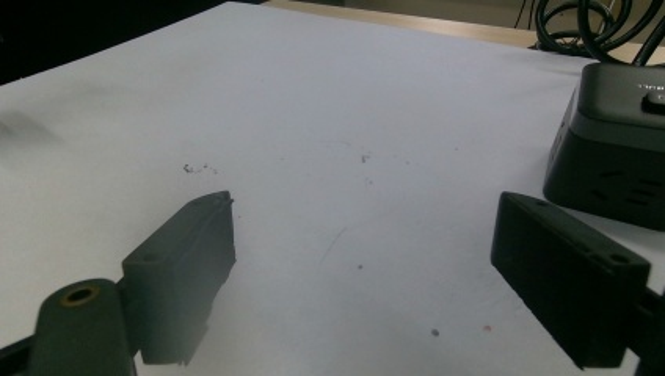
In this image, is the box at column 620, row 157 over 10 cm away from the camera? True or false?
true
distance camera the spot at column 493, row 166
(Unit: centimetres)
21.4 cm
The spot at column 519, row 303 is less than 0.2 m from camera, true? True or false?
true
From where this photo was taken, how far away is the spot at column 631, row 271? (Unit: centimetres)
6.1 cm
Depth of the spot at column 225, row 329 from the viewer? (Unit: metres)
0.156 m
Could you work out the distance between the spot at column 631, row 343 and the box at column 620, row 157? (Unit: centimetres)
12.6 cm
